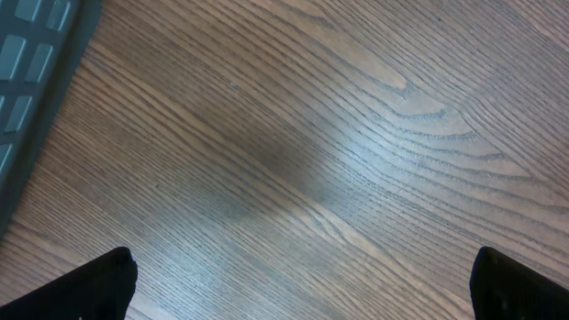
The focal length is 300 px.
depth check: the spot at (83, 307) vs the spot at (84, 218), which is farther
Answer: Probably the spot at (84, 218).
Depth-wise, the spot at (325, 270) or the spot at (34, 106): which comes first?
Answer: The spot at (34, 106) is closer.
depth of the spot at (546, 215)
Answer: Looks like 24.8 centimeters.
